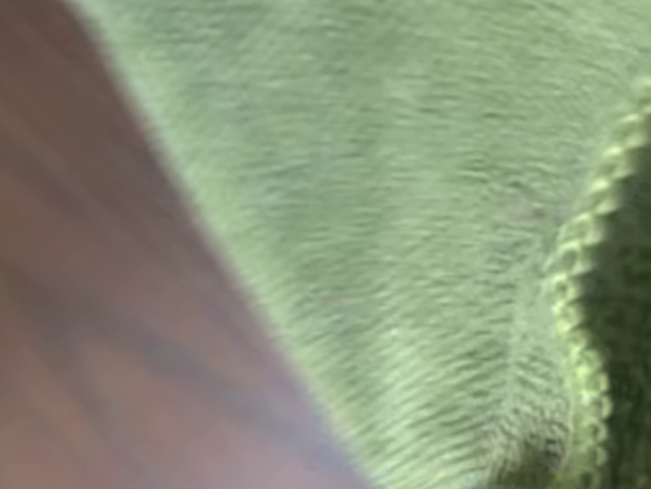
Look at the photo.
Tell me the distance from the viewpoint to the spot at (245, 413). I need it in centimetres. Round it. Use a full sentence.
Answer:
Seen from the camera, the spot at (245, 413) lies at a depth of 19 centimetres.
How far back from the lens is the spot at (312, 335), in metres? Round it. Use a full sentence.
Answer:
The spot at (312, 335) lies at roughly 0.15 metres from the camera.
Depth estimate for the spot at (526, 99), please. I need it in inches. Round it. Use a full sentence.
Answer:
The distance between the lens and the spot at (526, 99) is 5 inches.
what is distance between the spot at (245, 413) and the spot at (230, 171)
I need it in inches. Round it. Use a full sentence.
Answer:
A string stretched from the spot at (245, 413) to the spot at (230, 171) would measure 2 inches.
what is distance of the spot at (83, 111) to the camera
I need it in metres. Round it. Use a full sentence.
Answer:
From the lens, the spot at (83, 111) is about 0.18 metres away.
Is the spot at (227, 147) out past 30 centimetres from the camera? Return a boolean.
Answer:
False
